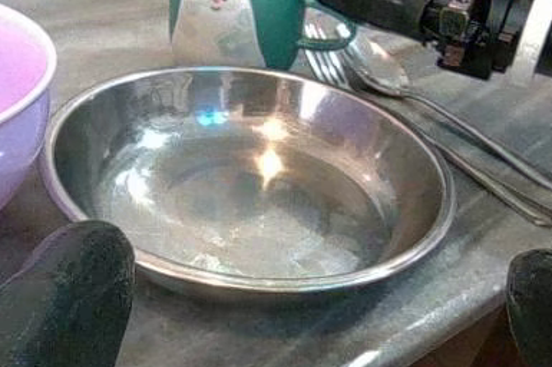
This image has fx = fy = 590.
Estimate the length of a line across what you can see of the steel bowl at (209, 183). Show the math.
Actual size ~ 15.3 cm
Endpoints: (46, 183), (452, 183)
Size in the image = 452 - 46 = 406 px
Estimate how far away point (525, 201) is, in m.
0.286
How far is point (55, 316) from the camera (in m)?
0.070
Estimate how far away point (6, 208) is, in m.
0.220
